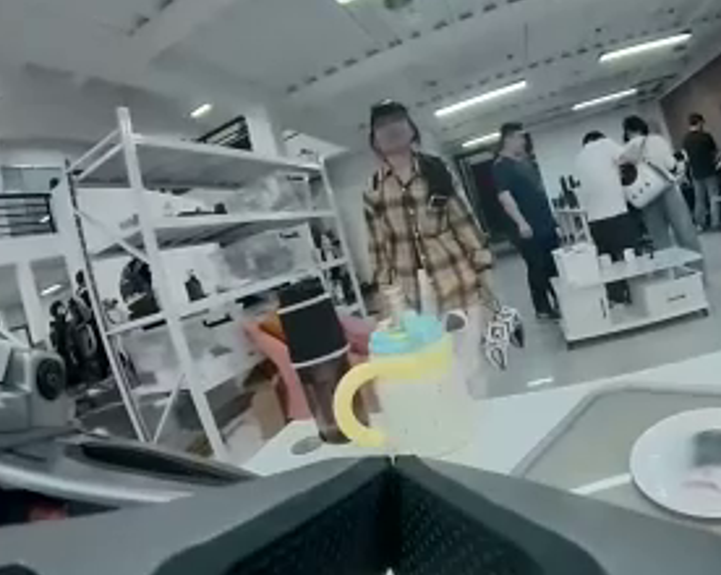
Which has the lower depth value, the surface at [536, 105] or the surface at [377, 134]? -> the surface at [377, 134]
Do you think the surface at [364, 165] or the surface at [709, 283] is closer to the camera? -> the surface at [709, 283]
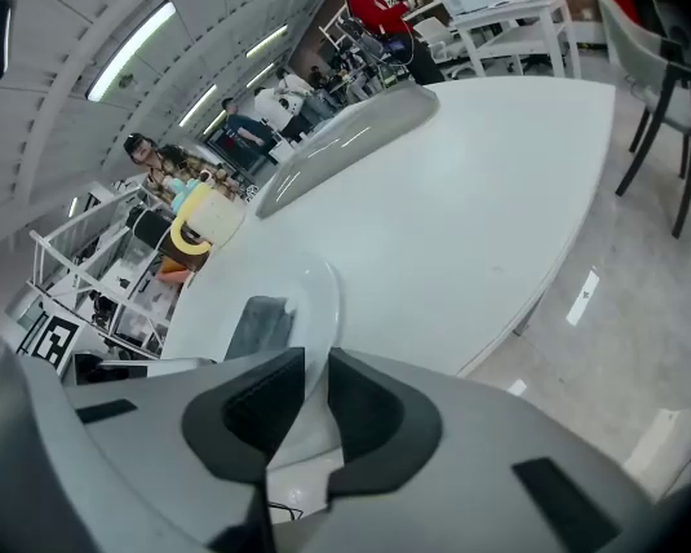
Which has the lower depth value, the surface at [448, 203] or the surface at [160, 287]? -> the surface at [448, 203]
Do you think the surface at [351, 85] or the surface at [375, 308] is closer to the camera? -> the surface at [375, 308]
